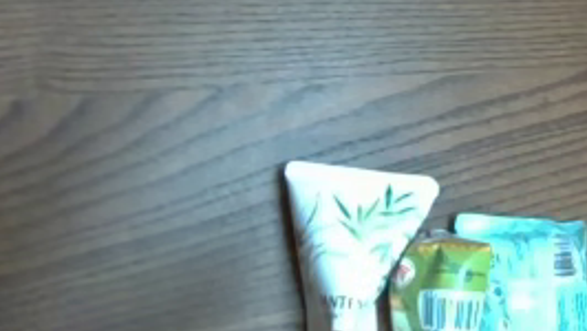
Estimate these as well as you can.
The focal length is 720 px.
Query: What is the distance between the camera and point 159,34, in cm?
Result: 38.3 cm.
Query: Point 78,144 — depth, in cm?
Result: 37.2 cm.
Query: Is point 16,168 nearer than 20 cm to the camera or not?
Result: No.
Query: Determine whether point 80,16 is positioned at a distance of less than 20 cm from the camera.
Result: No.
